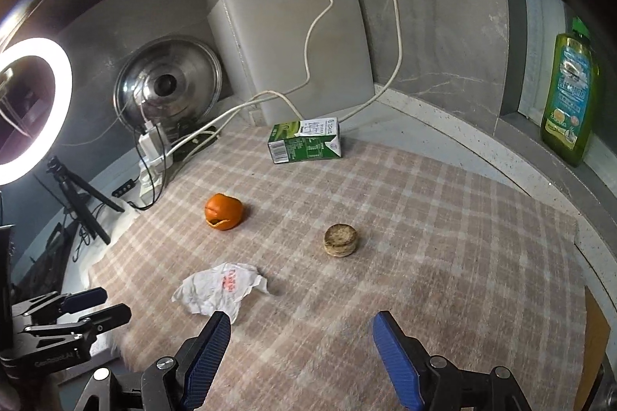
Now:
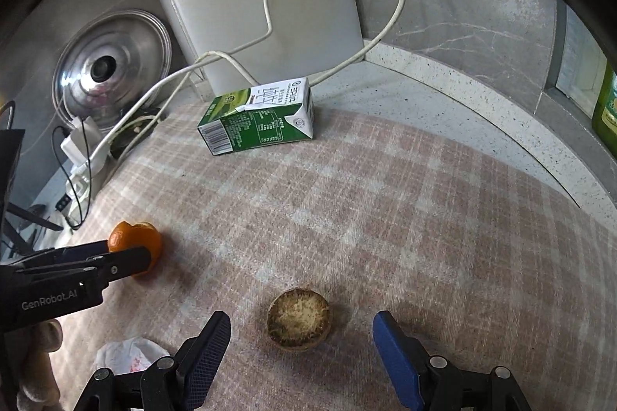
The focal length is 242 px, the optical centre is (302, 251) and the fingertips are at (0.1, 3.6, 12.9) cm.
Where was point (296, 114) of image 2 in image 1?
[332, 141]
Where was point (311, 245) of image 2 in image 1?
[343, 212]
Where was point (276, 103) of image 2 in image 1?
[319, 133]
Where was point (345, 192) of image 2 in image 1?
[361, 186]
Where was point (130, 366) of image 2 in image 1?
[223, 280]
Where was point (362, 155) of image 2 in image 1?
[371, 167]
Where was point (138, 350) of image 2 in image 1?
[232, 265]
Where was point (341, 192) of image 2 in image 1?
[359, 186]
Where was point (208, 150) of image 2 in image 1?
[270, 159]
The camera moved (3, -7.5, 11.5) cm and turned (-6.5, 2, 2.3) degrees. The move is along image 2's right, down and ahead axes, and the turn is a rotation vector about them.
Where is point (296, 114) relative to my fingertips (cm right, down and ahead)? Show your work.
In image 1: (332, 141)
Lens distortion: too large to triangulate
Estimated depth ~ 18.2 cm
Right of the camera ~ -0.5 cm
Down from the camera ~ -11.6 cm
From the fingertips = (right, down, depth) - fingertips = (-0.5, -11.6, 18.2) - (0.1, 3.6, 12.9) = (-0.6, -15.2, 5.3) cm
Between the fingers? no
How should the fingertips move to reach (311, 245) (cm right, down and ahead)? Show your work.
In image 1: (343, 212)
Lens distortion: small
Without the rotation = (343, 212) rotated by (6.5, -2, -2.3) degrees = (333, 182)
Disparity in y = 182 - 245 = -63 px
Pixels from centre = 182 - 251 = -69 px
Depth = (focal length * move down - pixels from centre * move ahead) / disparity = (242 * (-7.5) - (-69) * 11.5) / (-63) = (-1815 - (-793.5)) / (-63) = -1021.5 / (-63) = 16.2 cm
Right of the camera = (x - centre x) * depth / focal length = (311 - 302) * 16.2 / 242 = 0.6 cm
Down from the camera = (y - centre y) * depth / focal length = (245 - 251) * 16.2 / 242 = -0.4 cm
From the fingertips = (right, down, depth) - fingertips = (0.6, -0.4, 16.2) - (0.1, 3.6, 12.9) = (0.5, -4.0, 3.3) cm
Between the fingers? no
